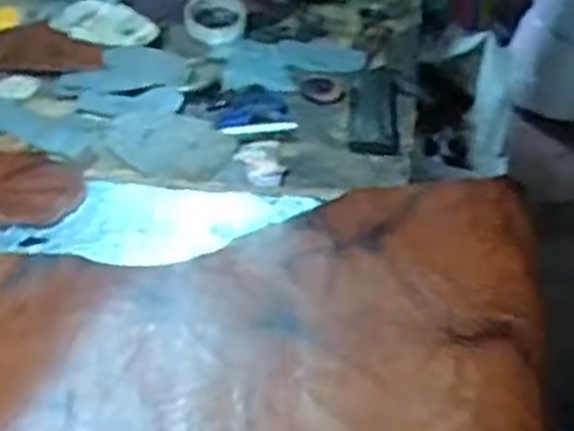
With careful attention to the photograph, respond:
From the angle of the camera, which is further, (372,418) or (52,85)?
(52,85)

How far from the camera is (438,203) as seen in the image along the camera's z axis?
732 mm

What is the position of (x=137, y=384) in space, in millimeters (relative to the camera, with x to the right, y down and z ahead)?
(-119, 134, 634)

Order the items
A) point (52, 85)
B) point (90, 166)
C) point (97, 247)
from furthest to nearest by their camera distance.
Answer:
point (52, 85) > point (90, 166) > point (97, 247)

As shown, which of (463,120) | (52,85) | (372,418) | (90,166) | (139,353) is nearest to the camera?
(372,418)

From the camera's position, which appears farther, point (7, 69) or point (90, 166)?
point (7, 69)

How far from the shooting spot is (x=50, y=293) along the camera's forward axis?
0.699 m

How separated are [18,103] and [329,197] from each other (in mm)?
442

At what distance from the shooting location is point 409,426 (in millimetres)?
587

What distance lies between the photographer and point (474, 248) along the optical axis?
69.6 centimetres

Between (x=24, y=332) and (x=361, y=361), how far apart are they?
0.282m

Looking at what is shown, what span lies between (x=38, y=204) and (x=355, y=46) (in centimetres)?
51.2

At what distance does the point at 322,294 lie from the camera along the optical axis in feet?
2.246

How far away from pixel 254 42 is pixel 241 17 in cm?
6.0

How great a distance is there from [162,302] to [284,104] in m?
0.356

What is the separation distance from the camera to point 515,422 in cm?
59.1

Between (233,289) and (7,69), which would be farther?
(7,69)

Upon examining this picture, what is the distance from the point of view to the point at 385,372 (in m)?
0.628

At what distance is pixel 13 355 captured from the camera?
649 mm

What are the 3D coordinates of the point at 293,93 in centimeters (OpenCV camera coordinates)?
(0.8, -15.1, 97.8)

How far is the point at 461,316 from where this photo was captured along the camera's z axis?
65.5cm

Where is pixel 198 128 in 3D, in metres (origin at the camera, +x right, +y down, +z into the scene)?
(-0.102, -0.101, 0.916)

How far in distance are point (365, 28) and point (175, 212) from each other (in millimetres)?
477
